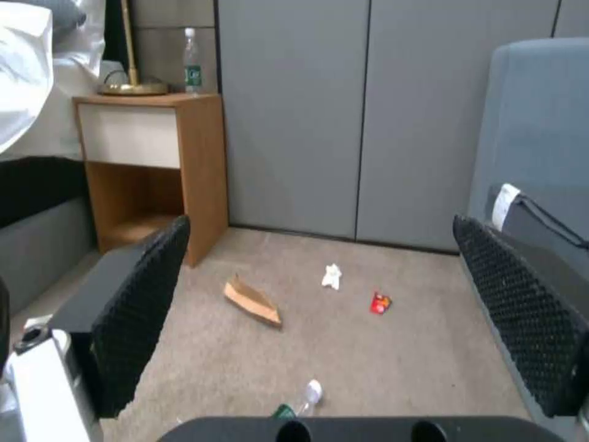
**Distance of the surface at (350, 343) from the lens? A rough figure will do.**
76 cm

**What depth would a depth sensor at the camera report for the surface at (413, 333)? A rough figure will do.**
80 cm

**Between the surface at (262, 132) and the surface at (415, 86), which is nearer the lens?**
the surface at (415, 86)

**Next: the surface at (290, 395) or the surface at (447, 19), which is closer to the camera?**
the surface at (290, 395)

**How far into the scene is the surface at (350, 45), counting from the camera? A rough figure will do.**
104 cm

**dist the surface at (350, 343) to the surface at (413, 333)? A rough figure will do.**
18 cm

